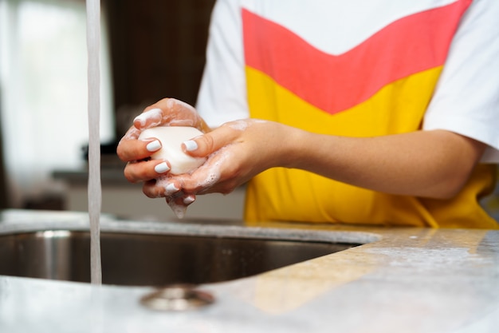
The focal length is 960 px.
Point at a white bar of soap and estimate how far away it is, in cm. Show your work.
Position in the image: (174, 147)
Edge pixels: (153, 127), (197, 167)
Size in pixels = sqrt((197 - 153)**2 + (167 - 127)**2) = 59 px
Real size ~ 6.5 cm
Distance from the camera = focal length * real size / size in pixels = 960 * 6.5 / 59 = 105.8 cm
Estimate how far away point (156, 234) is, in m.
1.337
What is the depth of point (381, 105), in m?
1.364
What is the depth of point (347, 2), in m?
1.405
